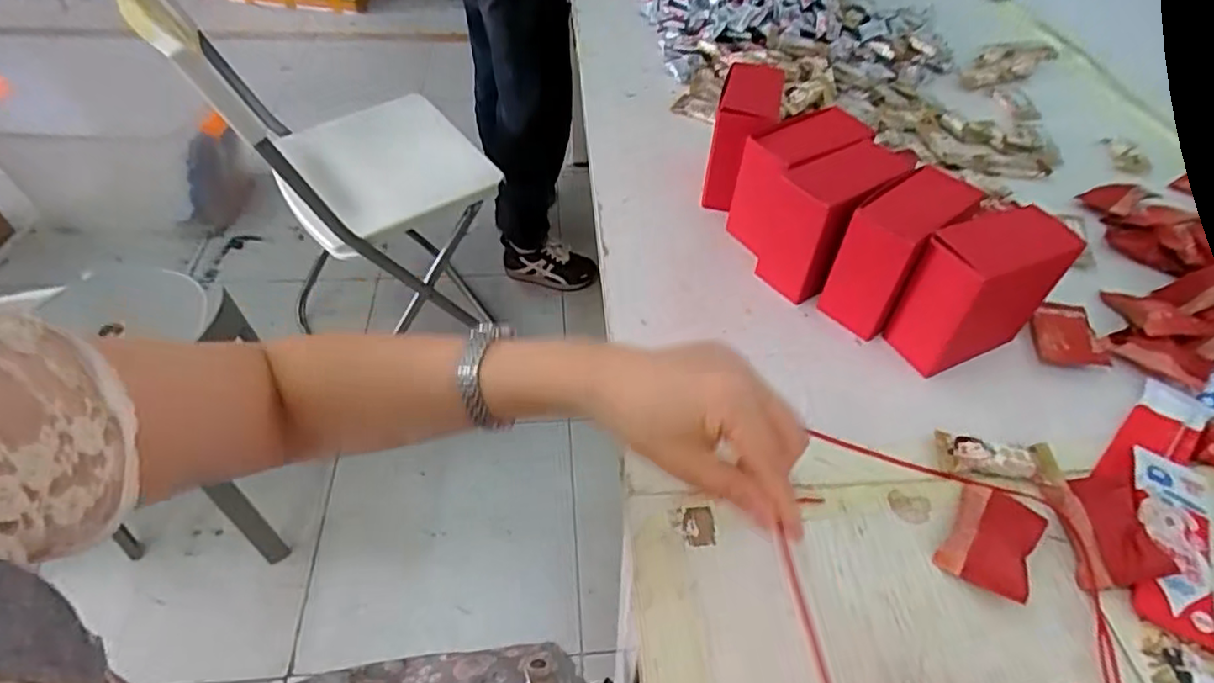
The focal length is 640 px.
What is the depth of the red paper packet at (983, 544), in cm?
39.0
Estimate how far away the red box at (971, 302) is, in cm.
47.1
